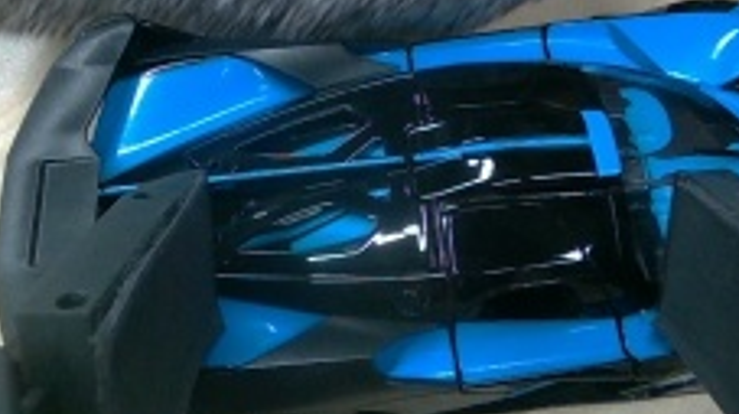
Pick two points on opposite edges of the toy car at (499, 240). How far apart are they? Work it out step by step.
Actual size: about 6.4 cm
Opposite edges: (477, 36), (518, 408)
Size in the image = sqrt((518 - 477)^2 + (408 - 36)^2) = 374 px
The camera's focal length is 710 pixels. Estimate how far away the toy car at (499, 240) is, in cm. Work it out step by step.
Depth = focal length * actual size / size in the image = 710 * 6.4 / 374 = 12.1 cm
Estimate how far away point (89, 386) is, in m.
0.061
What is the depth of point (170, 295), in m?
0.075
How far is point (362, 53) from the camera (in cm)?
12.4
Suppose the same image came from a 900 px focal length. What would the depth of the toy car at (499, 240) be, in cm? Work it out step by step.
Depth = focal length * actual size / size in the image = 900 * 6.4 / 374 = 15.4 cm
